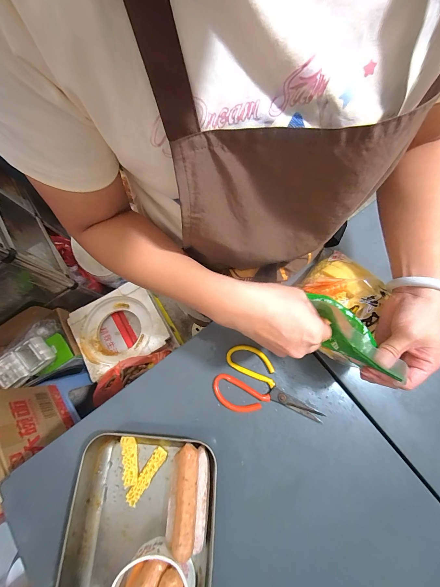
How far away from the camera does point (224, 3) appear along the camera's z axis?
0.139 m

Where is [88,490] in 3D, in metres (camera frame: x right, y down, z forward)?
(-0.193, 0.289, 0.366)

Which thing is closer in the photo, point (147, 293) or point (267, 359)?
point (267, 359)

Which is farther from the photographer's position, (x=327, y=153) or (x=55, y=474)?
(x=55, y=474)

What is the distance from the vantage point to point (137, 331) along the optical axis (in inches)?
42.07

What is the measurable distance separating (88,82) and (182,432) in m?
0.436

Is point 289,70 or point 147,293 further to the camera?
point 147,293

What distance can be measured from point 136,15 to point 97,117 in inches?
2.45

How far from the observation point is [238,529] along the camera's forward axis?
35.9 cm

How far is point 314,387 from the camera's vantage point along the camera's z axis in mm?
414

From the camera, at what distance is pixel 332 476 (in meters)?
0.373

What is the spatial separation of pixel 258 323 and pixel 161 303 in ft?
3.674

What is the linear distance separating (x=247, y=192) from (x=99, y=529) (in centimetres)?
50.4

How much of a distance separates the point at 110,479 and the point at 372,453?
40.5 centimetres

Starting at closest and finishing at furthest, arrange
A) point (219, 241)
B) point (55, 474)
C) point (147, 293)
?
point (219, 241), point (55, 474), point (147, 293)

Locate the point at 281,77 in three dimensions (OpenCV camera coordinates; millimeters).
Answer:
(42, -146, 169)

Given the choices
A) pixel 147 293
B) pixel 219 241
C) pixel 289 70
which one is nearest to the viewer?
pixel 289 70

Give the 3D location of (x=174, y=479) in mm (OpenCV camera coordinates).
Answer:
(-64, 267, 358)

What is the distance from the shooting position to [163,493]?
1.250ft

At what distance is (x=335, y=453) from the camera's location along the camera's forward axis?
1.251 feet

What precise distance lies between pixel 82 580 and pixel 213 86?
0.596 meters

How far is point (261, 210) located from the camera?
0.774ft

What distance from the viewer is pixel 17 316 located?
92.1cm
